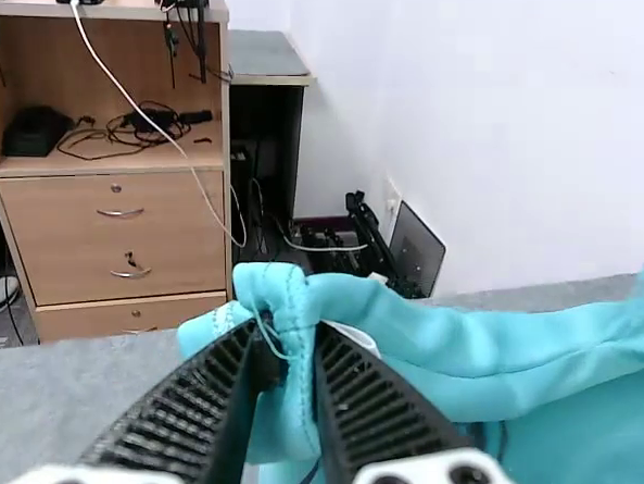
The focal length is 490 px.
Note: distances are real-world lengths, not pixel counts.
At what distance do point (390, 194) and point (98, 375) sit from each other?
93.2 cm

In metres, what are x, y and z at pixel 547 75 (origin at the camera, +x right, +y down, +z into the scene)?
(0.363, -0.267, 0.810)

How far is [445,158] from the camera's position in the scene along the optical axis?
1.079 metres

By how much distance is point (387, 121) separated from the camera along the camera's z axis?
1263mm

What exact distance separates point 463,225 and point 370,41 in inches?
20.50

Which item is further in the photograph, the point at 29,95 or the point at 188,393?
the point at 29,95

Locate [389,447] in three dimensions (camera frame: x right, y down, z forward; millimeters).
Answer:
(11, 34, 84)

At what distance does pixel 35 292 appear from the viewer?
1.192 metres

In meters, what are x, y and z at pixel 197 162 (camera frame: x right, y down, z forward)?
(-0.294, -0.186, 1.154)

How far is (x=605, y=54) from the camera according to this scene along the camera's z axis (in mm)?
717

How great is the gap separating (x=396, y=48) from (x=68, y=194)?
2.692 ft

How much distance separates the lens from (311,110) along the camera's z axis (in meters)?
1.414

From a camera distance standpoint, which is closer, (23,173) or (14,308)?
(23,173)

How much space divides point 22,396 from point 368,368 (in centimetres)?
53.6

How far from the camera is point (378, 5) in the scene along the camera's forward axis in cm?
116.9

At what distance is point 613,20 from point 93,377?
0.814 metres

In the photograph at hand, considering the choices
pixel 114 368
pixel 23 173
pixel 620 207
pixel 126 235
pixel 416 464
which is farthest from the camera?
pixel 126 235

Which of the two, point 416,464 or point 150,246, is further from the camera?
point 150,246

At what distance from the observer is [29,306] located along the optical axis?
1.204 meters

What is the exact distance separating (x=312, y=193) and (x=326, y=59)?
15.52 inches

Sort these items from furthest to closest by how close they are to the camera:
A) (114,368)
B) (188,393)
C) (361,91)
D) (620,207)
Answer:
1. (361,91)
2. (620,207)
3. (114,368)
4. (188,393)

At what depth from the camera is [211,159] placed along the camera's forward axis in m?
1.176

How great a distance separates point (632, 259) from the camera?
2.436 feet
